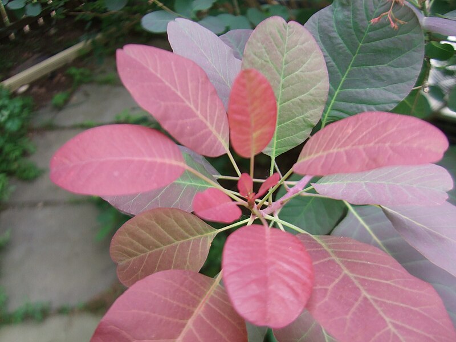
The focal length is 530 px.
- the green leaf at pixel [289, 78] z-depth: 25.5 cm
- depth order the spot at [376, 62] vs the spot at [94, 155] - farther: The spot at [376, 62]
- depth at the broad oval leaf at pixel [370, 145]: 20.5 cm
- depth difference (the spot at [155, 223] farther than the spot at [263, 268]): 5.5 cm
